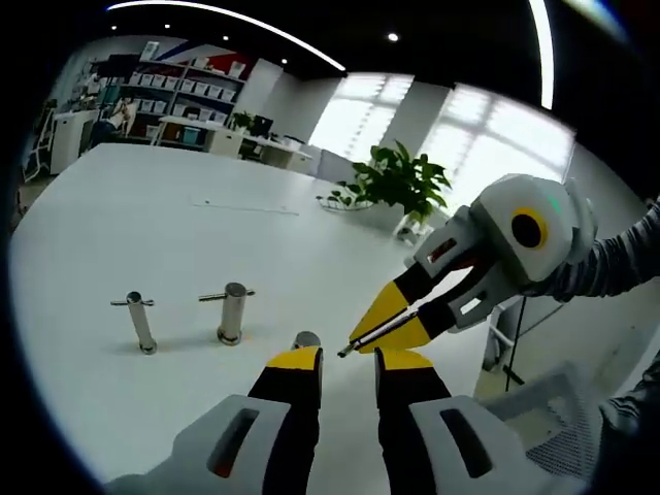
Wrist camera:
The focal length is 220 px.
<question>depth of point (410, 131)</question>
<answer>Around 2479 millimeters</answer>
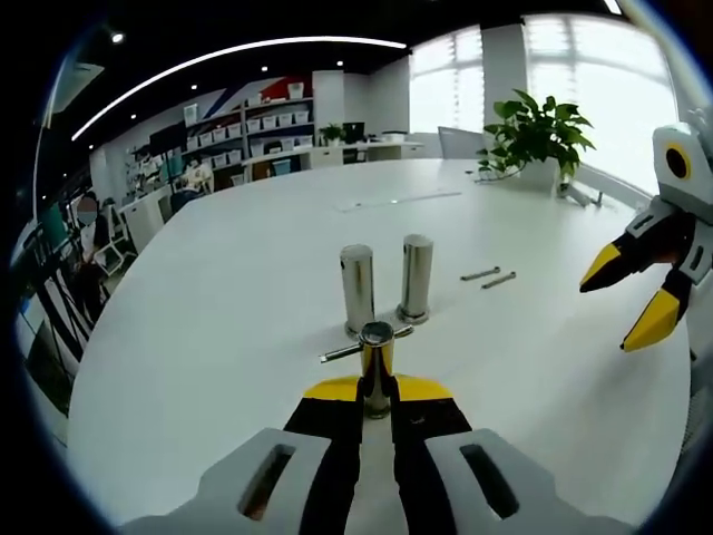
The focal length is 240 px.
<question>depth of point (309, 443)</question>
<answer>Around 54 millimeters</answer>
